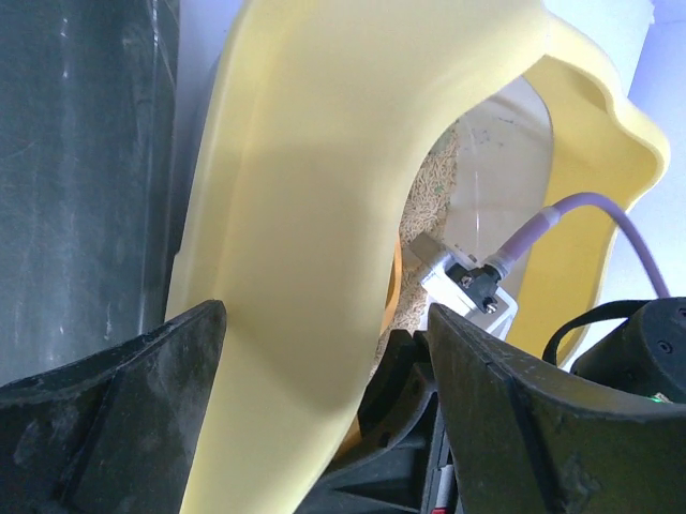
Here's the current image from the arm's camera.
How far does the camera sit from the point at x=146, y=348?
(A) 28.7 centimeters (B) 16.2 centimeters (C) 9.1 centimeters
C
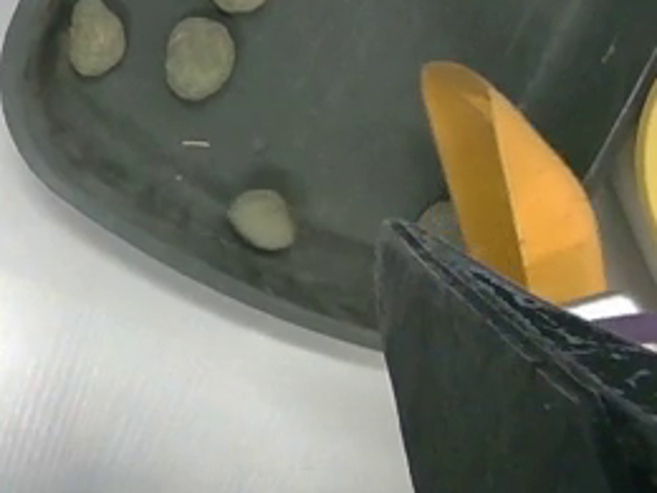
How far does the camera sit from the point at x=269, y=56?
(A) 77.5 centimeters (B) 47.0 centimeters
B
